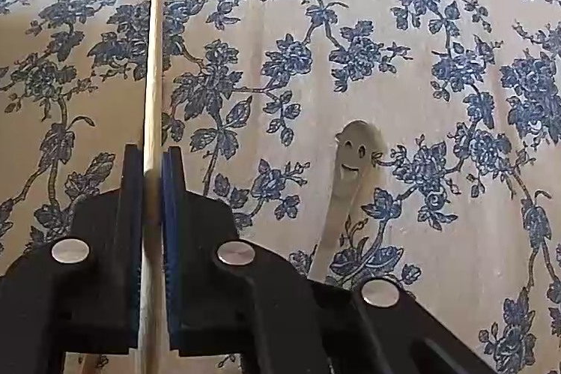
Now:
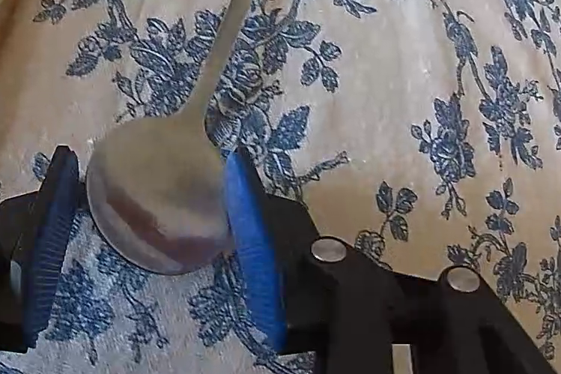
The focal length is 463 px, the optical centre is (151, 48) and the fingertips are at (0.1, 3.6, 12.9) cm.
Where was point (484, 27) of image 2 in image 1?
[560, 201]
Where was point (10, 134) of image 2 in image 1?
out of view
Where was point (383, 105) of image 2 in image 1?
[456, 317]
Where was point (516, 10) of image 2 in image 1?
out of view
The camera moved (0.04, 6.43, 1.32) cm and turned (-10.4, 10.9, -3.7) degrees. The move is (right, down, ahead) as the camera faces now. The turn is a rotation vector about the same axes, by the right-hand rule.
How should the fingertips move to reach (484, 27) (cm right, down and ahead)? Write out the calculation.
In image 1: (560, 201)
Lens distortion: too large to triangulate
Estimated depth ≈ 18.0 cm
Right of the camera ≈ 16.0 cm
Down from the camera ≈ -1.0 cm
Offset = (right, down, depth) − fingertips = (16.0, -1.0, 18.0) − (0.1, 3.6, 12.9) = (15.9, -4.6, 5.1) cm
Between the fingers? no
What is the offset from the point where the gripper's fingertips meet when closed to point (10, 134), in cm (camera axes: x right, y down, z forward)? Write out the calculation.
In image 1: out of view, so can't triangulate
Estimated depth ≈ 13.4 cm
Right of the camera ≈ -4.3 cm
Down from the camera ≈ 2.6 cm
Offset = (right, down, depth) − fingertips = (-4.3, 2.6, 13.4) − (0.1, 3.6, 12.9) = (-4.4, -1.0, 0.5) cm
Between the fingers? maybe
